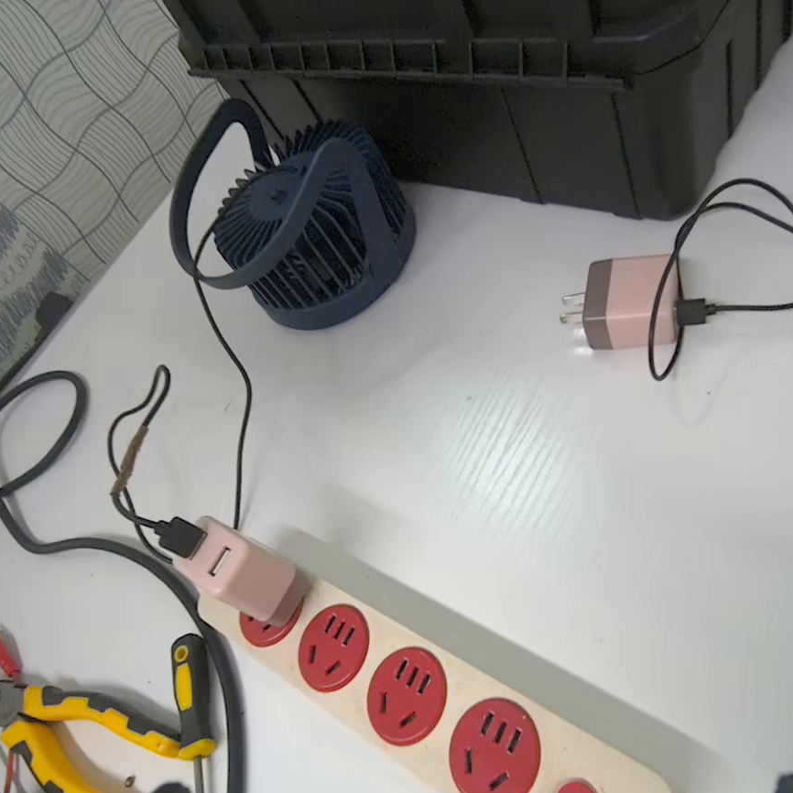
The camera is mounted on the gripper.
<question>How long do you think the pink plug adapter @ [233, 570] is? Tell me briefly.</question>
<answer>Somewhere around 5.2 centimetres.</answer>
